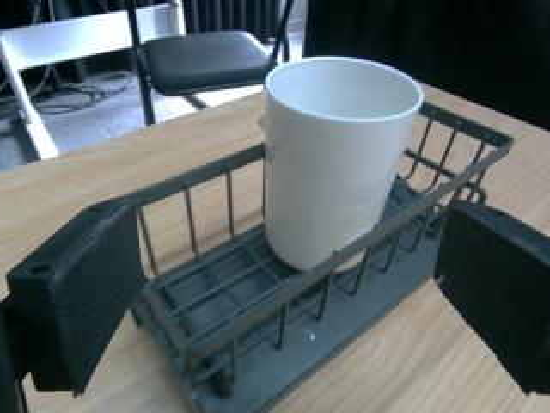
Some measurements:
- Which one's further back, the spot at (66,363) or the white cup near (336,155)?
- The white cup near (336,155)
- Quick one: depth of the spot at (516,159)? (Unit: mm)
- 415mm
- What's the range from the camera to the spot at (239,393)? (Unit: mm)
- 195mm
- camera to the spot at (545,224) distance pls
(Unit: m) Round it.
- 0.34m
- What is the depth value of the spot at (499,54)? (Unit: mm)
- 1201mm
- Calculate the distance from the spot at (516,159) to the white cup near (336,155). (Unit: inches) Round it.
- 14in
